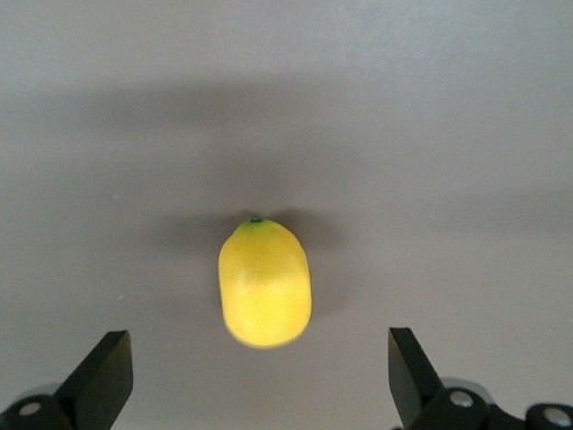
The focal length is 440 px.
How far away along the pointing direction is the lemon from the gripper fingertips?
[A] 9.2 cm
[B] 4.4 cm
A
